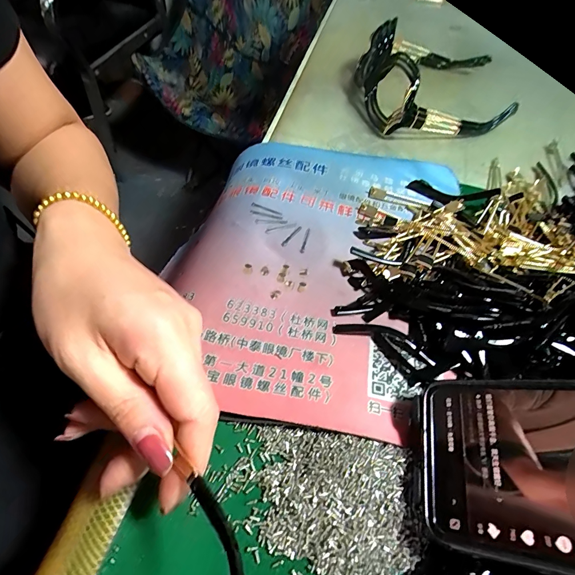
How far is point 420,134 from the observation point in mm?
371

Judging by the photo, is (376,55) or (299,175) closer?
(299,175)

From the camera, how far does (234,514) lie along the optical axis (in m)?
0.186

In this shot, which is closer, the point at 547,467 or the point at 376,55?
the point at 547,467

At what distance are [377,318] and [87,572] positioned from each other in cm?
21.1

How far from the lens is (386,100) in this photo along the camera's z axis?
0.398 metres

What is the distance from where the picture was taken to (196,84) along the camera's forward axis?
111.7 cm

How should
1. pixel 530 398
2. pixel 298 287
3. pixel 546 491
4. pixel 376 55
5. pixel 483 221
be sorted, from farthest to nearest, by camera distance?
pixel 376 55 → pixel 483 221 → pixel 298 287 → pixel 530 398 → pixel 546 491

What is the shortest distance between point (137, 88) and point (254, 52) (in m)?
0.796

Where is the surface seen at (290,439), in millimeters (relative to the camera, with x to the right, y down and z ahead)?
(1, 87, 205)

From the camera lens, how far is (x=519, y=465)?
0.543 ft

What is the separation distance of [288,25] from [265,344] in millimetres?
1246

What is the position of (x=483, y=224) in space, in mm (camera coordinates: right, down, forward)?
(161, -52, 295)

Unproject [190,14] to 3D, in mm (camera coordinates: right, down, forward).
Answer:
(-303, -847, 1120)

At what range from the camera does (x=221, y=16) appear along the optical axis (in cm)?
113.7

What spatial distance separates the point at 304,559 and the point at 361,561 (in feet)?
0.090

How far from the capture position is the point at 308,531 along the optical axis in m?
0.179

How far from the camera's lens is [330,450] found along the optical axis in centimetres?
19.7

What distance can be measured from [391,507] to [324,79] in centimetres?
42.7

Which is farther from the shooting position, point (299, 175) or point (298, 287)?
point (299, 175)

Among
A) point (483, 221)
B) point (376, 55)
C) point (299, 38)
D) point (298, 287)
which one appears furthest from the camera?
point (299, 38)

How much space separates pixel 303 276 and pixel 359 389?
8.9 cm

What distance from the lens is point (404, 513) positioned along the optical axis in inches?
7.23
